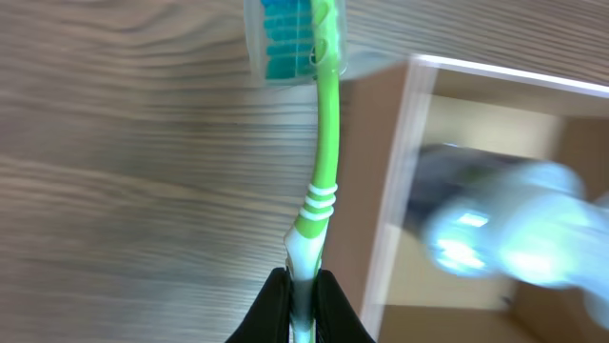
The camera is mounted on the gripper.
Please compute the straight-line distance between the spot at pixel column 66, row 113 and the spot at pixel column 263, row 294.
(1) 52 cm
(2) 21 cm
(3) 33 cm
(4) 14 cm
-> (2) 21 cm
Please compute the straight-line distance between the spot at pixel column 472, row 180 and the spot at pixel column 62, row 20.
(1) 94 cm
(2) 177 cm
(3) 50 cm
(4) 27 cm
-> (4) 27 cm
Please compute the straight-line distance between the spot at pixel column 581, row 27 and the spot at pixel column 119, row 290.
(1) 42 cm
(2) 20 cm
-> (1) 42 cm
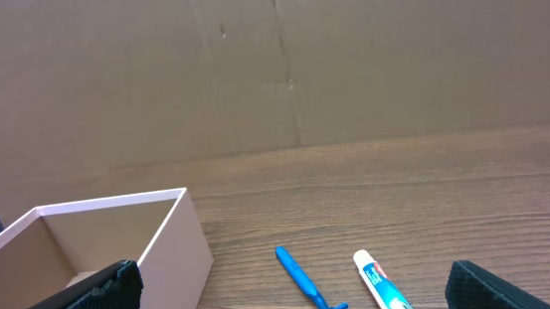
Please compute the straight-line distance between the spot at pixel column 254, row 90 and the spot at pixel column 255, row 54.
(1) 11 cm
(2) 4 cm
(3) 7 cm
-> (3) 7 cm
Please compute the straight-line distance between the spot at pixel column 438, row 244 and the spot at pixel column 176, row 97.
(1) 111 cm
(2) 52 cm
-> (2) 52 cm
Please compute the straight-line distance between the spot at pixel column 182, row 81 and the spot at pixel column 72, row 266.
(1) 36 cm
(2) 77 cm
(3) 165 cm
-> (1) 36 cm
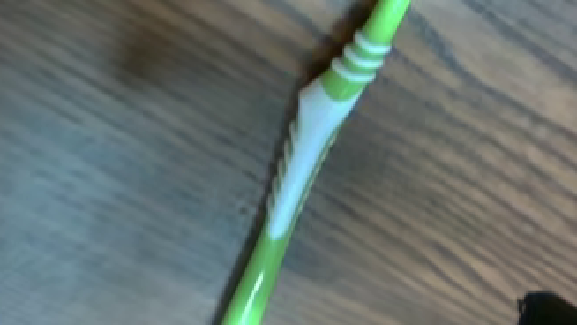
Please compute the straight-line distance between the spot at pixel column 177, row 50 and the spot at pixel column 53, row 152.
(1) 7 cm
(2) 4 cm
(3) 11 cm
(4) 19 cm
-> (2) 4 cm
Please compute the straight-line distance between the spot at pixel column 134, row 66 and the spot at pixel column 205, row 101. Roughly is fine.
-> 2 cm
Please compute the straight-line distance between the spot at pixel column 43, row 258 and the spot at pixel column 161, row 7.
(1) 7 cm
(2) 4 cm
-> (1) 7 cm
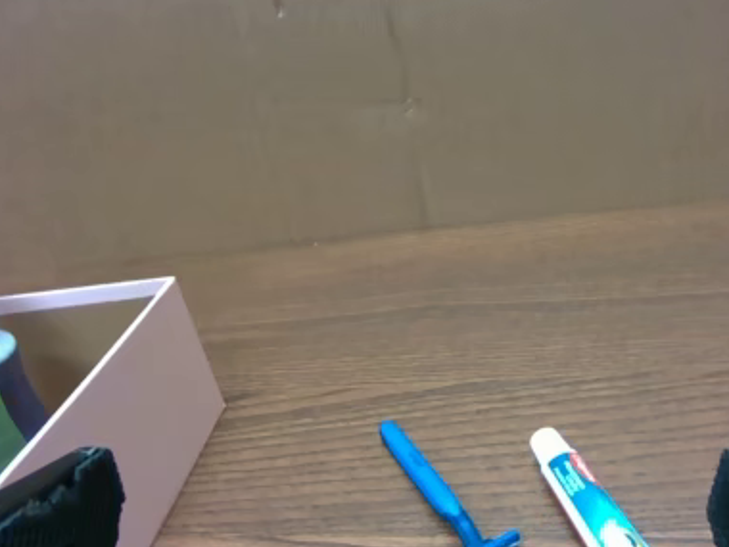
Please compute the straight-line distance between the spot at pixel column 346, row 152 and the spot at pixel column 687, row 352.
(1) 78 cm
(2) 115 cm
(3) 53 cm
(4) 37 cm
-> (4) 37 cm
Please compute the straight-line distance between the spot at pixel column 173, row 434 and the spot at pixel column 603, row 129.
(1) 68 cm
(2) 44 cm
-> (2) 44 cm
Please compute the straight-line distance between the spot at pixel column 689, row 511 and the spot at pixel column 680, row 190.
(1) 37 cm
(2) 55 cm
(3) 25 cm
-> (1) 37 cm
